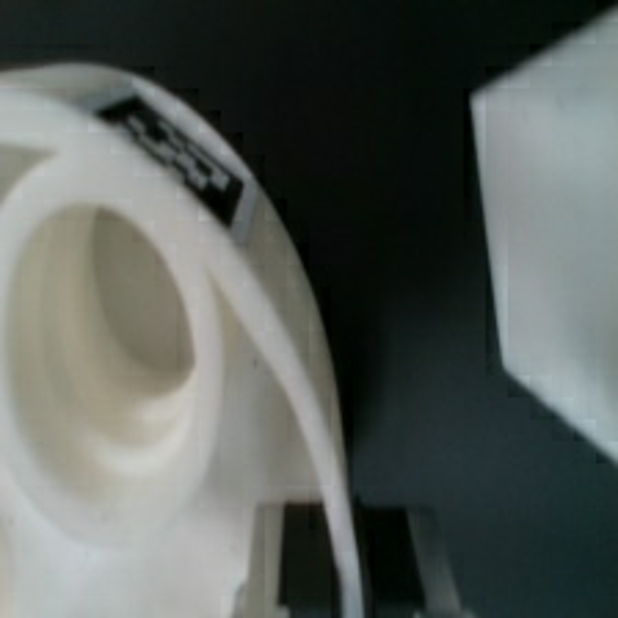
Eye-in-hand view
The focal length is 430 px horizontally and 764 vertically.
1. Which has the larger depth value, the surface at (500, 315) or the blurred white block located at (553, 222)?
surface at (500, 315)
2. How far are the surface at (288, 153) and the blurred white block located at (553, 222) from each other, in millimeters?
47
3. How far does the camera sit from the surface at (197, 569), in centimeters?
8.5
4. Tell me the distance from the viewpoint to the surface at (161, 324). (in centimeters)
7.7
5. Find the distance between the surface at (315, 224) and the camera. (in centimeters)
8.8
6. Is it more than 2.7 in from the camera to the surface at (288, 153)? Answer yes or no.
yes
